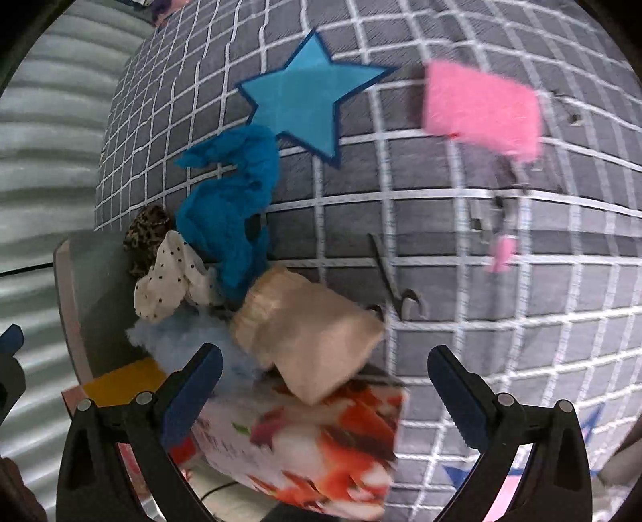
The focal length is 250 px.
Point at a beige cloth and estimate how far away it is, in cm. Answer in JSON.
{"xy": [293, 323], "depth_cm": 11.6}
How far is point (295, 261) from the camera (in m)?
0.162
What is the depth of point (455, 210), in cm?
12.1
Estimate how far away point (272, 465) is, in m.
0.113
